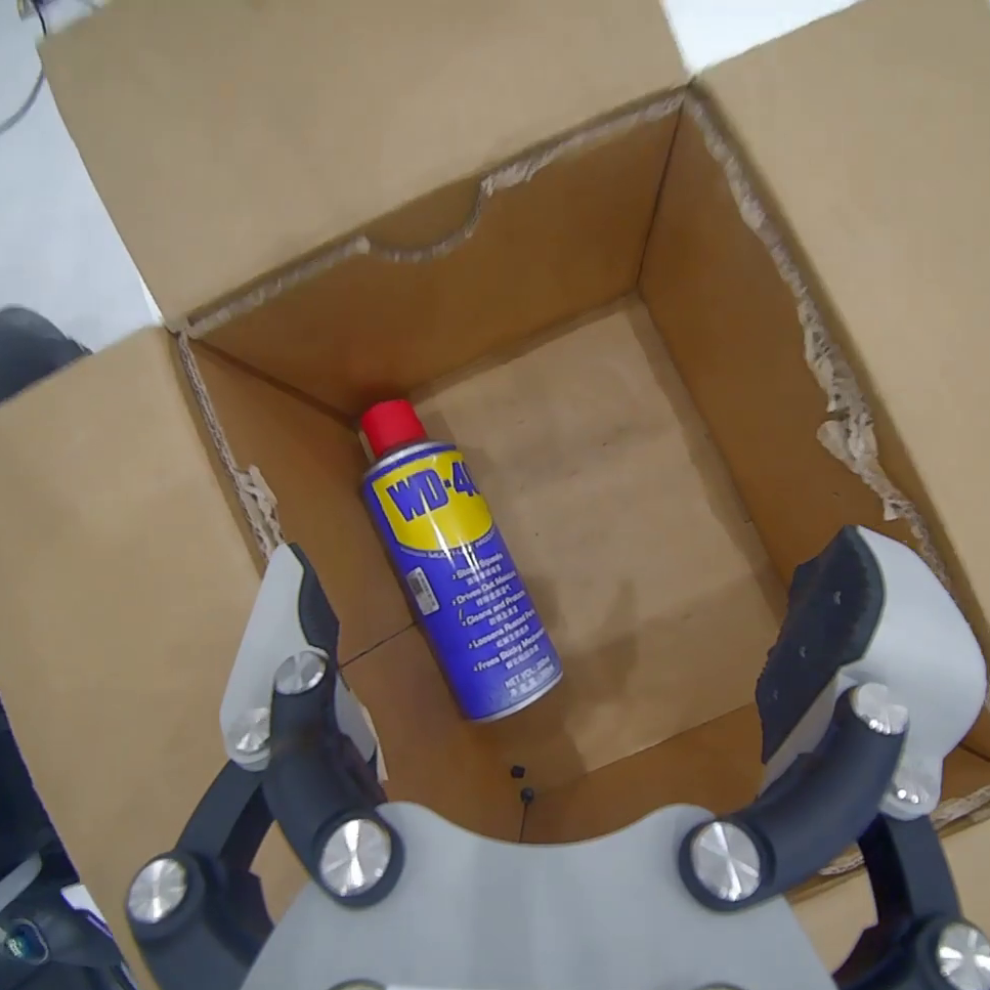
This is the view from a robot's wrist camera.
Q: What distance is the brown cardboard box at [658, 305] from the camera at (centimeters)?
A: 30.9
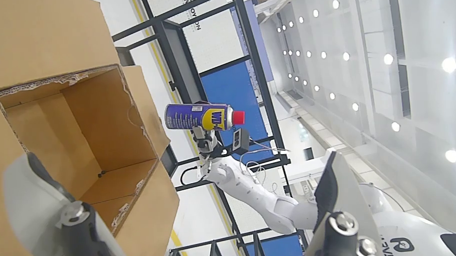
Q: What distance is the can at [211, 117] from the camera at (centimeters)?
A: 58.0
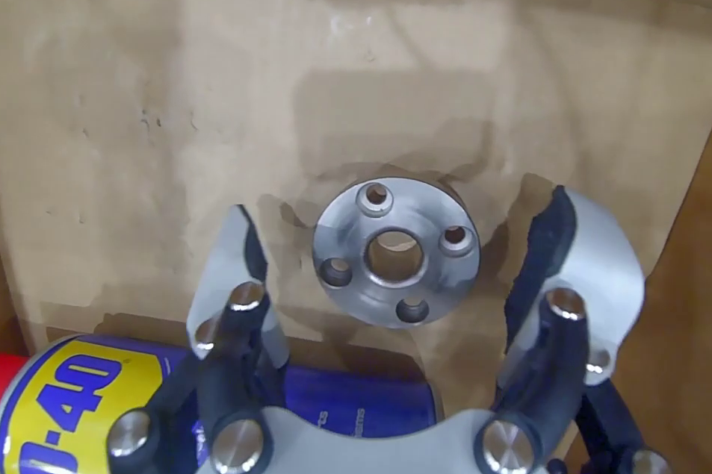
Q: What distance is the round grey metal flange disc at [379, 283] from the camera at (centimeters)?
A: 11.4
